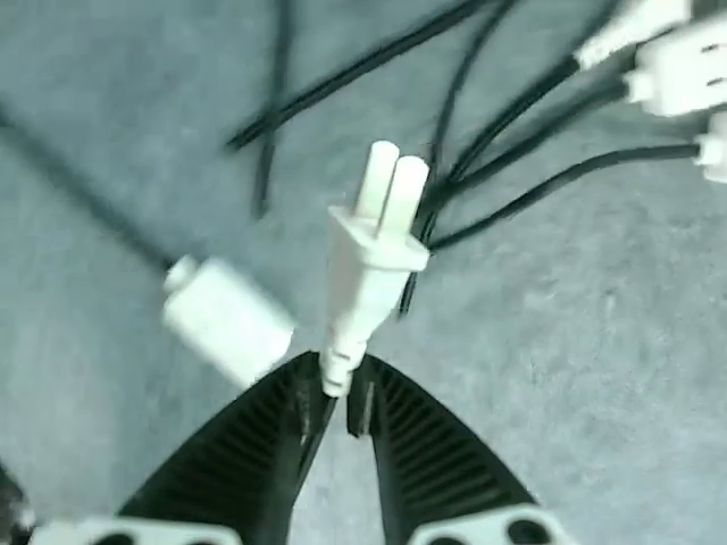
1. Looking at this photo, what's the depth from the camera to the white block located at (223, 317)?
The white block located at (223, 317) sits about 21.1 centimeters away.
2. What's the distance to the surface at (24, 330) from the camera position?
Roughly 22.5 centimeters from the viewpoint.
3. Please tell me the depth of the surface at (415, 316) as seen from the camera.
That's 23.1 centimeters.
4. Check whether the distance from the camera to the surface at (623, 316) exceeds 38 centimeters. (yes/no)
no
